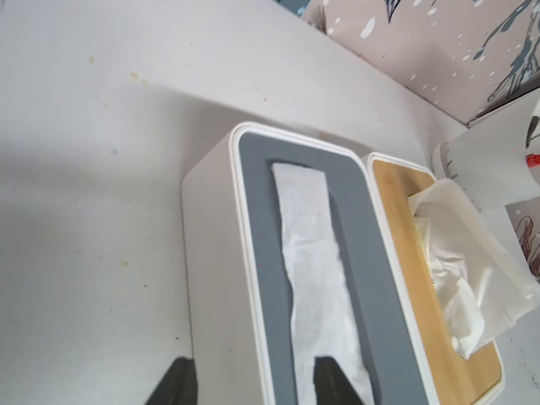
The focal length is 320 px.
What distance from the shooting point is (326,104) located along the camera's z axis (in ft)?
1.180

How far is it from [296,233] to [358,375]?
0.237 feet

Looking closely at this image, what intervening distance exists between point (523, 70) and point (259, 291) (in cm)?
79.4

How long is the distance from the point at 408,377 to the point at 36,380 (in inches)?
7.30

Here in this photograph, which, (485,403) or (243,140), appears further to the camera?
(485,403)

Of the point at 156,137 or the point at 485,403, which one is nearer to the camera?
the point at 156,137

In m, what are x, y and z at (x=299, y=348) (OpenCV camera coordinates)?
(0.013, 0.060, 0.145)

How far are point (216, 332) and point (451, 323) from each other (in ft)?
0.550

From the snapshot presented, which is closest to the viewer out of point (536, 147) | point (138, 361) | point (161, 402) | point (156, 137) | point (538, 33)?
point (161, 402)

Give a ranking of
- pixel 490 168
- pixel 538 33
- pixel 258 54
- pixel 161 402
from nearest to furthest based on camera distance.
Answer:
pixel 161 402 < pixel 258 54 < pixel 490 168 < pixel 538 33

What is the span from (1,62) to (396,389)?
0.266 metres

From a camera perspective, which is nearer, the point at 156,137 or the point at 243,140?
the point at 243,140

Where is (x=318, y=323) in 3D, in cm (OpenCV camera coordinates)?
(2.2, 5.3, 15.5)

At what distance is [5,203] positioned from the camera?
0.144 metres

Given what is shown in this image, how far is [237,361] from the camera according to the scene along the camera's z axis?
143 millimetres

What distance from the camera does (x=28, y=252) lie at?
144mm

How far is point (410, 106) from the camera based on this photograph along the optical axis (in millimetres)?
527

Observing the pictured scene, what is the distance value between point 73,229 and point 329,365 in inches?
5.40

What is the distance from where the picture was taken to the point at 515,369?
44.1cm

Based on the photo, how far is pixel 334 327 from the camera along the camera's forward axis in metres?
0.162

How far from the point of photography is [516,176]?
411 mm

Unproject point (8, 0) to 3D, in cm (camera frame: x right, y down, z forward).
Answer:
(-14.9, -10.8, 17.2)

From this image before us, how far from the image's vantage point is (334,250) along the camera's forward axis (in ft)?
0.589
